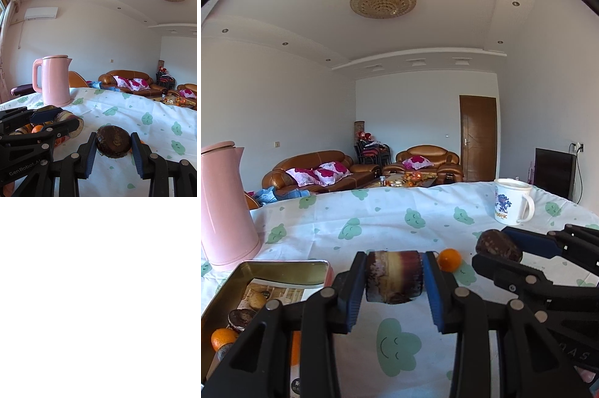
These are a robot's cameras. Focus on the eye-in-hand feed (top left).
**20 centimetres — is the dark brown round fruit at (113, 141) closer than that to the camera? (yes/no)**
Yes.

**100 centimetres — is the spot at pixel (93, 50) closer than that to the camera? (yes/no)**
No.

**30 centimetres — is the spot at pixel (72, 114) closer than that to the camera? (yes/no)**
Yes.

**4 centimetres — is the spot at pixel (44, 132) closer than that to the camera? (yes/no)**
No.

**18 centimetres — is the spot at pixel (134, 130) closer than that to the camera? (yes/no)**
No.

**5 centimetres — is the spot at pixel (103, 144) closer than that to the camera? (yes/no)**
No.

